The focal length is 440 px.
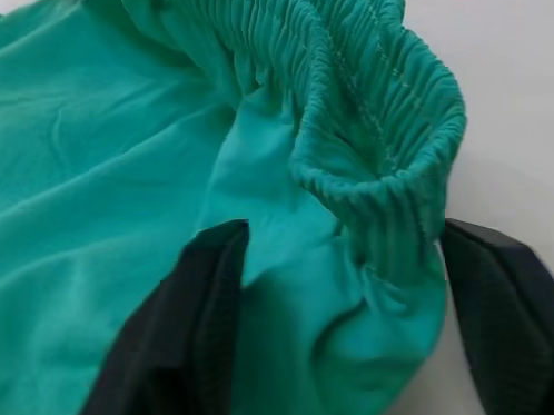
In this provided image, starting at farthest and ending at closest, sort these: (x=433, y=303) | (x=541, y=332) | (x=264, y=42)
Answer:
(x=264, y=42)
(x=433, y=303)
(x=541, y=332)

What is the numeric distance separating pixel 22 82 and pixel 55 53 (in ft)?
0.064

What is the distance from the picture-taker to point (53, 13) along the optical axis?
215 millimetres

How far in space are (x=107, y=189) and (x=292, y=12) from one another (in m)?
0.077

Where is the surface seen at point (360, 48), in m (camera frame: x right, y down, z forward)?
(0.020, -0.039, 0.105)

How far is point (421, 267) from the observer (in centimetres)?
8.2

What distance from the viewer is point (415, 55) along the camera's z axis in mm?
90

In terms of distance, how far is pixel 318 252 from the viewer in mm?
97

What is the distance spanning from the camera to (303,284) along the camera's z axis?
0.305 feet

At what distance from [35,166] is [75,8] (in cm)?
9.3

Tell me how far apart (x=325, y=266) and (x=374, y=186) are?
27 mm

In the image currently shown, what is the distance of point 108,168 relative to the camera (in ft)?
0.467

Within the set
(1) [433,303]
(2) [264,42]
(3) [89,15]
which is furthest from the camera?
(3) [89,15]

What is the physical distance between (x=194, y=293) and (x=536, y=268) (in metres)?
0.055

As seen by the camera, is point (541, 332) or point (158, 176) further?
point (158, 176)

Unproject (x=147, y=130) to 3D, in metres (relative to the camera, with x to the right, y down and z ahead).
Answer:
(-0.047, -0.028, 0.161)

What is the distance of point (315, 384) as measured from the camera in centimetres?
8.5

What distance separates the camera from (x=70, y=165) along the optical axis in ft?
0.509

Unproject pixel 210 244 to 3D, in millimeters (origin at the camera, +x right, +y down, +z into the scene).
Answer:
(-12, 7, 80)

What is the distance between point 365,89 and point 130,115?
0.099 meters

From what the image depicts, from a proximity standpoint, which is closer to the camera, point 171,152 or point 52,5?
point 171,152

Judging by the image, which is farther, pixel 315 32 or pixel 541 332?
pixel 315 32

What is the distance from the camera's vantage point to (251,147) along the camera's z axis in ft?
0.415
